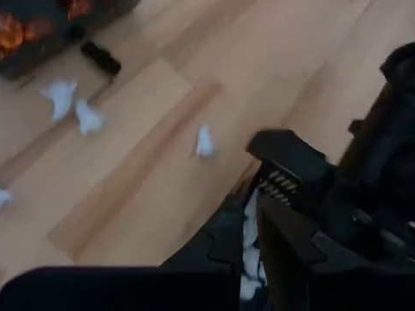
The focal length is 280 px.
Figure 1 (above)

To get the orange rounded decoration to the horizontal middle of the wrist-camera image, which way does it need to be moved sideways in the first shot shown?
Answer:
right
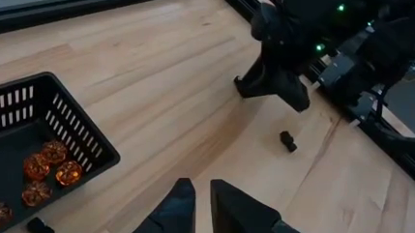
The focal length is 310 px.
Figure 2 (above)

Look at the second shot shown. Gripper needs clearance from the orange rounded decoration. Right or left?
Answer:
right
